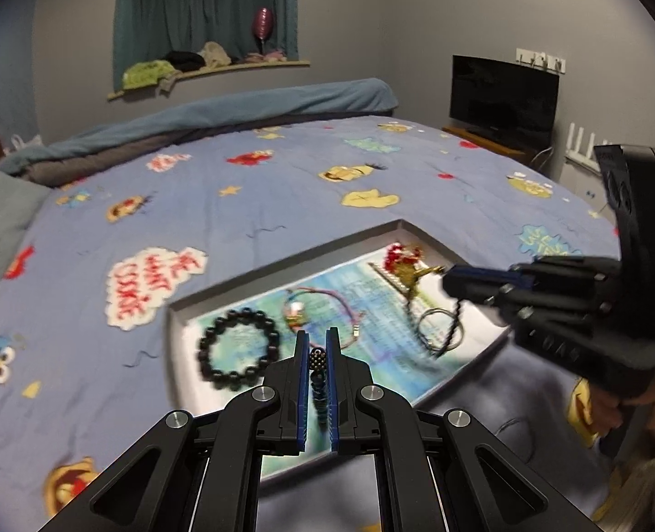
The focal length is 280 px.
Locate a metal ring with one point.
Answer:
(440, 329)

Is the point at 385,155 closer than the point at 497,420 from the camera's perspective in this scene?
No

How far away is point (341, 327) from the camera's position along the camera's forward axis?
261mm

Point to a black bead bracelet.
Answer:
(238, 351)

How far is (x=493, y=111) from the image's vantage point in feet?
4.00

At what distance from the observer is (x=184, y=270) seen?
1.085 ft

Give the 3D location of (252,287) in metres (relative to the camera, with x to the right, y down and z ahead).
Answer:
(-0.079, 0.022, 0.287)

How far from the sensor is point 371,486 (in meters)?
0.15

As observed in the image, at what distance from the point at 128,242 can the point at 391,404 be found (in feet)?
1.56

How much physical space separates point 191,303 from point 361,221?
0.26 m

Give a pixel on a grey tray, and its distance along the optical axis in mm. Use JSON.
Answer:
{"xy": [191, 305], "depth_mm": 261}

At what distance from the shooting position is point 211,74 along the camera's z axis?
5.312 feet

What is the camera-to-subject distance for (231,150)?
30.02 inches

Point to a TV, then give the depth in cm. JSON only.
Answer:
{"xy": [504, 94], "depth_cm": 110.1}

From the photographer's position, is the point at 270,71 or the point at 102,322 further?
the point at 270,71

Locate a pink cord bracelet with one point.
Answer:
[319,308]

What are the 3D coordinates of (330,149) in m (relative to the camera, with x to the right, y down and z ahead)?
(0.010, -0.317, 0.719)

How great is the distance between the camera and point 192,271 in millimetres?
329

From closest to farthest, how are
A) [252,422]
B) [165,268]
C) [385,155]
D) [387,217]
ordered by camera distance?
1. [252,422]
2. [165,268]
3. [387,217]
4. [385,155]

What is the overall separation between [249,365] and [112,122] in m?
2.23

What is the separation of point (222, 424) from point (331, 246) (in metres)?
0.27

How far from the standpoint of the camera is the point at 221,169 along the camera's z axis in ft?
2.07
